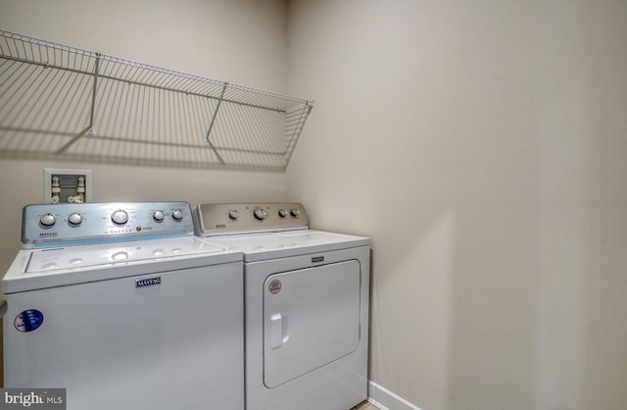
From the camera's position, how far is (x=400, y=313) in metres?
1.57

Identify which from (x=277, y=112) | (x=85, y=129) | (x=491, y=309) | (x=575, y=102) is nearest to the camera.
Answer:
(x=575, y=102)

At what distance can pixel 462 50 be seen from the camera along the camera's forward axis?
1329 mm

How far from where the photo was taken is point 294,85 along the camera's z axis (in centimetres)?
228

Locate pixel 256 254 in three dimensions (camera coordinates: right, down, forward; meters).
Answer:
(-0.23, 0.20, 1.25)

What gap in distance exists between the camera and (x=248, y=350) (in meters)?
1.24

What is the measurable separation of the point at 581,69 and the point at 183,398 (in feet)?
5.77

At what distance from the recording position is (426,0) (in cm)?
145

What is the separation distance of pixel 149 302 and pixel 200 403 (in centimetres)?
44

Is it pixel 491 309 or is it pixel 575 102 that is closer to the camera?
pixel 575 102

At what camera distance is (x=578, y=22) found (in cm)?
103

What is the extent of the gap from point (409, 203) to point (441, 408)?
3.07 ft

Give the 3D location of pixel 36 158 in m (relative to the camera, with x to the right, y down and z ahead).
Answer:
(-1.32, -0.22, 1.49)

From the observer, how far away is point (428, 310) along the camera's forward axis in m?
1.45

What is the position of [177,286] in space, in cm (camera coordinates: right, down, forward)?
(-47, 28, 108)

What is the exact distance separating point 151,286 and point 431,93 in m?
1.40

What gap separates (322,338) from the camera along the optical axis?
4.84 feet

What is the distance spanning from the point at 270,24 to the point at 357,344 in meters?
2.22

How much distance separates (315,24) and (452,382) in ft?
7.20

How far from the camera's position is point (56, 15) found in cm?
151

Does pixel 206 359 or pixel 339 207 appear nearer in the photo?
pixel 206 359

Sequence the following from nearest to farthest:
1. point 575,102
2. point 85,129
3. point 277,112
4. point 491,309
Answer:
point 575,102 < point 491,309 < point 85,129 < point 277,112
